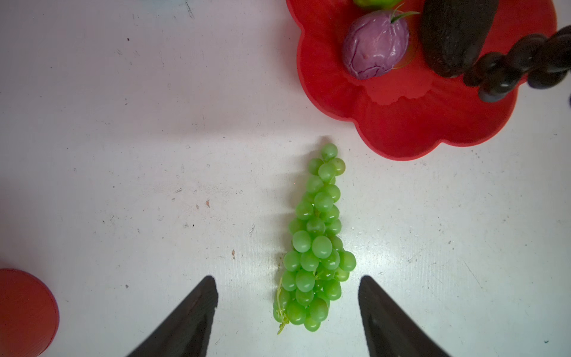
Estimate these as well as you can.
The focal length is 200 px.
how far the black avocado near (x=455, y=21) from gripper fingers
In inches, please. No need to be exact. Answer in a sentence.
The gap between the jaw tips and the black avocado near (x=455, y=21) is about 10 in.

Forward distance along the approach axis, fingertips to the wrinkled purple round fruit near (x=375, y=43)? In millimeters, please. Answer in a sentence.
The forward distance from the fingertips along the approach axis to the wrinkled purple round fruit near (x=375, y=43) is 147 mm.

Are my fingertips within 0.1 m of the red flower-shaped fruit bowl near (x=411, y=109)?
No

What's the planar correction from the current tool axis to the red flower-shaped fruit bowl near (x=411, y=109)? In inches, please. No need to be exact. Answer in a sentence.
The gripper should go 6 in to the right and 2 in up.

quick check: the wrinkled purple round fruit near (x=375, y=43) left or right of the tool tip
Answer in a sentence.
Aligning the TCP with the wrinkled purple round fruit near (x=375, y=43) requires a shift to the right.

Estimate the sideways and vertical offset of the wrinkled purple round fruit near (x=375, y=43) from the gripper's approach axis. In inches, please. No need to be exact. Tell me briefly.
Move 3 in to the right and 4 in up.

